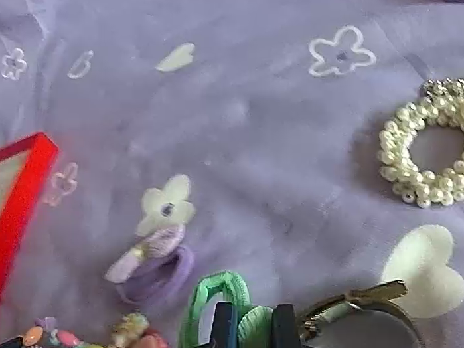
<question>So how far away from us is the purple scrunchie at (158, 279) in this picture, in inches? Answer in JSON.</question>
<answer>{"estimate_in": 7.8}</answer>
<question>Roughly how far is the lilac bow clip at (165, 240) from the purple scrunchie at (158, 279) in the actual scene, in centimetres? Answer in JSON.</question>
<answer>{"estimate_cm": 2.0}</answer>
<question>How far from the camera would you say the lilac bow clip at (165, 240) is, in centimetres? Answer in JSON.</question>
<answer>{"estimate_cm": 20.3}</answer>
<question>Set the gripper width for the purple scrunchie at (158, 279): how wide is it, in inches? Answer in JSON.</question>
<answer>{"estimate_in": 0.9}</answer>
